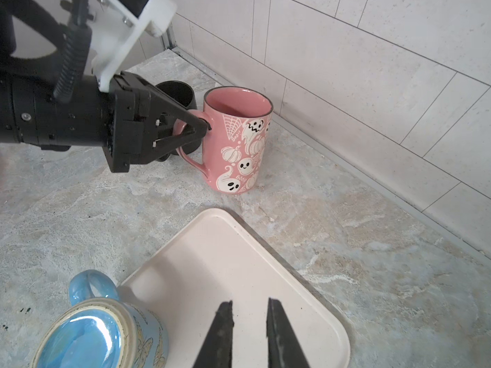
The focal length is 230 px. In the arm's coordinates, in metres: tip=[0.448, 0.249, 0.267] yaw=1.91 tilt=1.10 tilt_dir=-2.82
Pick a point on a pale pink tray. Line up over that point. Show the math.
Pale pink tray: pixel (211, 265)
Where the gripper would land: (240, 349)
Gap right in the image ≈ -0.043 m
Gap up in the image ≈ 0.095 m
Image right, in the arm's axes = (cos(yaw), sin(yaw)) = (cos(1.91), sin(1.91)) = (-0.333, 0.943)
Image up, in the arm's axes = (-sin(yaw), cos(yaw)) = (-0.943, -0.333)
Move = gap right * image right + gap up * image up = -0.043 * (-0.333, 0.943) + 0.095 * (-0.943, -0.333) = (-0.075, -0.072) m
Target = tip + move = (0.448, 0.249) + (-0.075, -0.072) = (0.373, 0.177) m
Distance to move = sqrt((-0.075)^2 + (-0.072)^2) = 0.104 m
Lined up before the move (within 0.02 m)? 0.104 >= 0.02, so no
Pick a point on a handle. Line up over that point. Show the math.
Handle: pixel (80, 291)
Where the gripper would land: (240, 349)
Gap right in the image ≈ -0.159 m
Gap up in the image ≈ 0.041 m
Image right, in the arm's axes = (cos(yaw), sin(yaw)) = (cos(1.91), sin(1.91)) = (-0.333, 0.943)
Image up, in the arm's axes = (-sin(yaw), cos(yaw)) = (-0.943, -0.333)
Move = gap right * image right + gap up * image up = -0.159 * (-0.333, 0.943) + 0.041 * (-0.943, -0.333) = (0.014, -0.164) m
Target = tip + move = (0.448, 0.249) + (0.014, -0.164) = (0.462, 0.085) m
Distance to move = sqrt(0.014^2 + (-0.164)^2) = 0.165 m
Lined up before the move (within 0.02 m)? 0.165 >= 0.02, so no
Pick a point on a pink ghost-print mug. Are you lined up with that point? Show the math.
Pink ghost-print mug: pixel (239, 147)
Where the gripper would land: (240, 349)
Gap right in the image ≈ -0.006 m
Gap up in the image ≈ 0.182 m
Image right, in the arm's axes = (cos(yaw), sin(yaw)) = (cos(1.91), sin(1.91)) = (-0.333, 0.943)
Image up, in the arm's axes = (-sin(yaw), cos(yaw)) = (-0.943, -0.333)
Move = gap right * image right + gap up * image up = -0.006 * (-0.333, 0.943) + 0.182 * (-0.943, -0.333) = (-0.170, -0.066) m
Target = tip + move = (0.448, 0.249) + (-0.170, -0.066) = (0.278, 0.183) m
Distance to move = sqrt((-0.170)^2 + (-0.066)^2) = 0.182 m
Lined up (within 0.02 m)? 0.182 >= 0.02, so no
